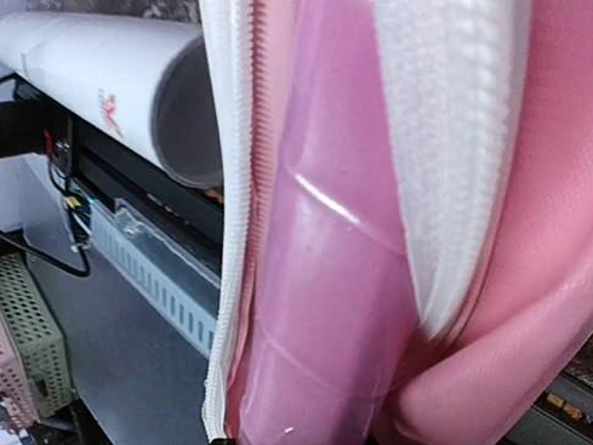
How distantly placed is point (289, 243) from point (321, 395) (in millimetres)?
27

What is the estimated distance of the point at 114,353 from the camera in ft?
1.301

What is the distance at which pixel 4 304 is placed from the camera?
54.6 cm

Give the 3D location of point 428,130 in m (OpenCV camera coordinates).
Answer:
(0.017, -0.012, 0.050)

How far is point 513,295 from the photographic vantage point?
67 millimetres

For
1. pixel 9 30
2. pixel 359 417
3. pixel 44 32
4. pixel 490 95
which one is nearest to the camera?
pixel 490 95

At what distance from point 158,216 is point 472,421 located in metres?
0.242

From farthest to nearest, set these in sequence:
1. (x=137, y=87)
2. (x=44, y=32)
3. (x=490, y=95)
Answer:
1. (x=44, y=32)
2. (x=137, y=87)
3. (x=490, y=95)

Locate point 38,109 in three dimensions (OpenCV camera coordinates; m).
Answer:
(-0.274, -0.124, 0.374)

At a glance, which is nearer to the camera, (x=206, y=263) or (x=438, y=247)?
(x=438, y=247)

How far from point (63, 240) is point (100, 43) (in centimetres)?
34.6

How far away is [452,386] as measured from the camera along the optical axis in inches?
2.90

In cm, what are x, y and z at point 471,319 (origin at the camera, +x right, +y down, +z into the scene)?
(3.2, 1.7, 6.9)

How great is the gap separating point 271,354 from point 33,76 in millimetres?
277

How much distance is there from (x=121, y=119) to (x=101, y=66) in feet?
0.112

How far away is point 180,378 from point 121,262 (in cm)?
10.8

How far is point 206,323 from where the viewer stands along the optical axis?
256mm

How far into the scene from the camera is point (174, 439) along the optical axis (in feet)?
1.138

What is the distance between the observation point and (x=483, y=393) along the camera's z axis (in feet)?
0.242

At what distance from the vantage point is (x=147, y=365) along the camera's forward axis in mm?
340

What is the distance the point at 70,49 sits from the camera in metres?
0.188

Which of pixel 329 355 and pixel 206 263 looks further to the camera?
pixel 206 263

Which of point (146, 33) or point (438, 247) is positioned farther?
point (146, 33)
